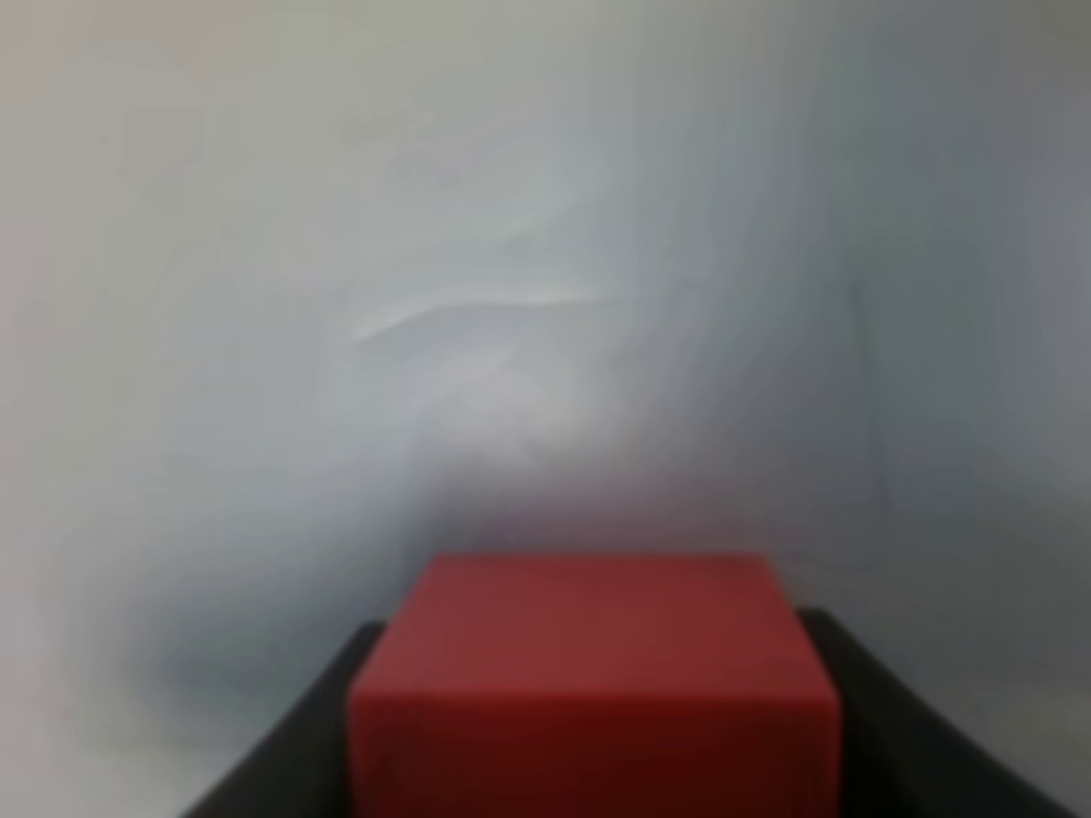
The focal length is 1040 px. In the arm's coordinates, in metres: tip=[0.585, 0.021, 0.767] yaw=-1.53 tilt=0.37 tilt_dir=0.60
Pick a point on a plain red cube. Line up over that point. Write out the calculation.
Plain red cube: pixel (599, 675)
Spot straight below the gripper: (570, 668)
Error right in the image ≈ 0.005 m
Error up in the image ≈ 0.005 m
Image right, in the arm's axes = (cos(yaw), sin(yaw)) = (cos(-1.53), sin(-1.53)) = (0.041, -0.999)
Image up, in the arm's axes = (-sin(yaw), cos(yaw)) = (0.999, 0.041)
Move = error right × image right + error up × image up = 0.005 × (0.041, -0.999) + 0.005 × (0.999, 0.041) = (0.005, -0.005) m
Goal = tip + move = (0.585, 0.021) + (0.005, -0.005) = (0.590, 0.016) m
Distance to move = √(0.005² + (-0.005)²) = 0.007 m
Lined up already (within 0.02 m)? 0.007 < 0.02, so yes
